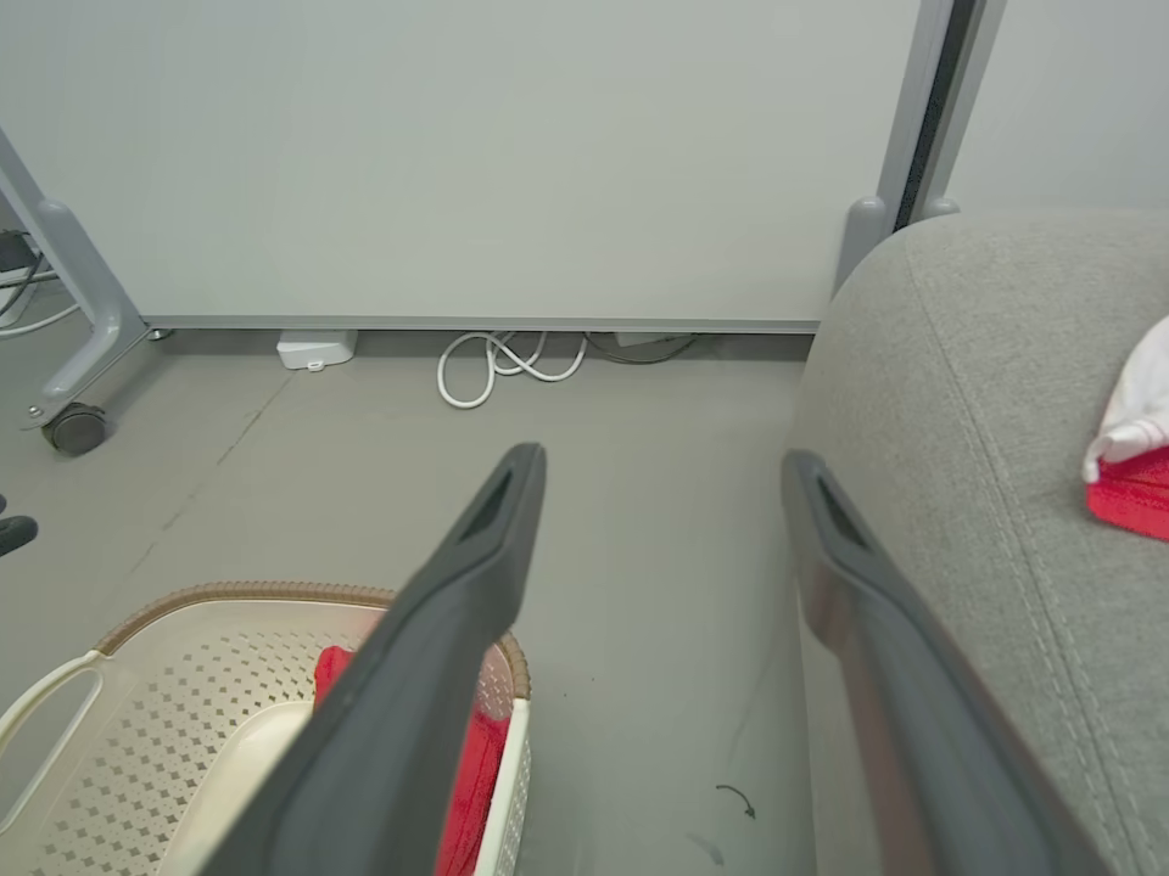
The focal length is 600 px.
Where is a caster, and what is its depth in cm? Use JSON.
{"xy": [74, 426], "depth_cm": 68.0}
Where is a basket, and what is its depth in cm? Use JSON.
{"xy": [134, 681], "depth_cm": 37.9}
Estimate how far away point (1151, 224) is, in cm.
34.0
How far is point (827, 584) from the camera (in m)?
0.078
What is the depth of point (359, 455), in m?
0.695
